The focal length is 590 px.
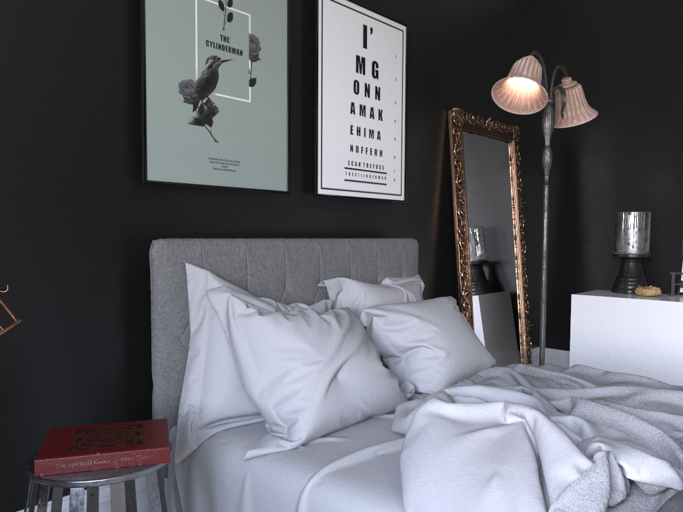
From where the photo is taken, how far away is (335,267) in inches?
119

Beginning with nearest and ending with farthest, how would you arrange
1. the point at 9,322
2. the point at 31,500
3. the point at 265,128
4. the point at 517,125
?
1. the point at 31,500
2. the point at 9,322
3. the point at 265,128
4. the point at 517,125

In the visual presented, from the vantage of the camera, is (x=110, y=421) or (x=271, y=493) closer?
(x=271, y=493)

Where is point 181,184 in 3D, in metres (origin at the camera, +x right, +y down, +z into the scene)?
(-0.67, -0.35, 2.48)

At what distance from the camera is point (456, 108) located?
13.2 ft

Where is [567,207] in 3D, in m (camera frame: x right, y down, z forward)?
(1.95, -0.52, 5.08)

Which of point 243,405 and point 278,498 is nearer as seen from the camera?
point 278,498

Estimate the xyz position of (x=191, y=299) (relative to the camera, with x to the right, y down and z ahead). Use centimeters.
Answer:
(-60, 13, 235)

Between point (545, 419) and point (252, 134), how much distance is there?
1.81 m

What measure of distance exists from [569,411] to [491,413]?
47cm

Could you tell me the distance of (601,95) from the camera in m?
4.86

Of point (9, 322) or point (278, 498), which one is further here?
point (9, 322)

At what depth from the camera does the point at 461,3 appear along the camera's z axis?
412cm

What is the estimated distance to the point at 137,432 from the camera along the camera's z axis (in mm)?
1793

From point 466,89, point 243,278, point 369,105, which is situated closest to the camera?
point 243,278

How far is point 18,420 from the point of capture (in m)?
2.10

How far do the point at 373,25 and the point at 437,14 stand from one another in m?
0.77

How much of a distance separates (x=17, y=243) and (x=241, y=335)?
85 centimetres

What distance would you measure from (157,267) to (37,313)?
0.45 meters

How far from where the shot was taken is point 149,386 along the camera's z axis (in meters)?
2.47

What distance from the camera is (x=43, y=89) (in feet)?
6.94

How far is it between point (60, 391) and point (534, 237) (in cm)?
408

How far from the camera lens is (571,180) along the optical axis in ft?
16.6
